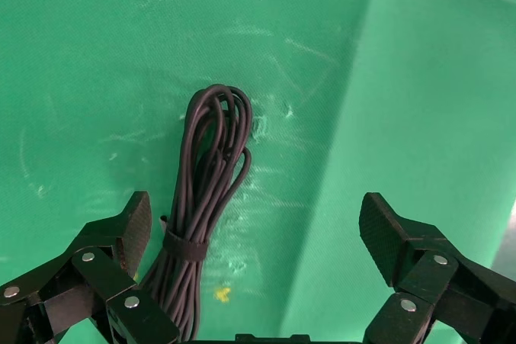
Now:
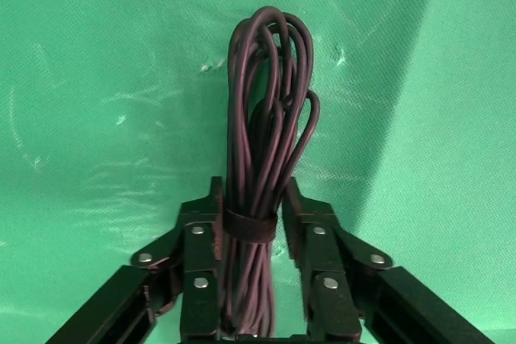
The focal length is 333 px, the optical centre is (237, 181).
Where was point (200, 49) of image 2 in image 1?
[179, 103]
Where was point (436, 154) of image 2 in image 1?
[364, 186]
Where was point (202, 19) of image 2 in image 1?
[181, 81]
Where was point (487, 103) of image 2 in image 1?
[400, 148]
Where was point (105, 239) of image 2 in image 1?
hidden
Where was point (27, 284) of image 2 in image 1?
hidden
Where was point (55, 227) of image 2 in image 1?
[52, 244]
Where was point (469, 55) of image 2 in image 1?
[385, 112]
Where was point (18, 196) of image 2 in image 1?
[22, 217]
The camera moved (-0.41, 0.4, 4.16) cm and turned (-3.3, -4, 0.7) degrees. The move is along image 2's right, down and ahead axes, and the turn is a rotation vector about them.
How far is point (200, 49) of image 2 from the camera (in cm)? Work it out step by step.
Match in image 1: (179, 103)
Lens distortion: small
Corrected for the turn = (179, 103) rotated by (3.3, 4, -0.7) degrees = (201, 84)
Parallax in y = 84 - 49 = 35 px
Pixels from centre = 84 - 181 = -97 px
Depth = (focal length * move down - pixels from centre * move ahead) / parallax = (333 * 0.4 - (-97) * 4.16) / 35 = (133.2 - (-403.52)) / 35 = 536.72 / 35 = 15.3 cm
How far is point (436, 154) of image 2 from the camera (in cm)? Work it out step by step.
Match in image 1: (364, 186)
Lens distortion: small
Corrected for the turn = (364, 186) rotated by (3.3, 4, -0.7) degrees = (391, 165)
Parallax in x = 391 - 436 = -45 px
Pixels from centre = 391 - 237 = 154 px
Depth = (focal length * move right - pixels from centre * move ahead) / parallax = (333 * (-0.41) - 154 * 4.16) / (-45) = (-136.53 - 640.64) / (-45) = -777.17 / (-45) = 17.3 cm
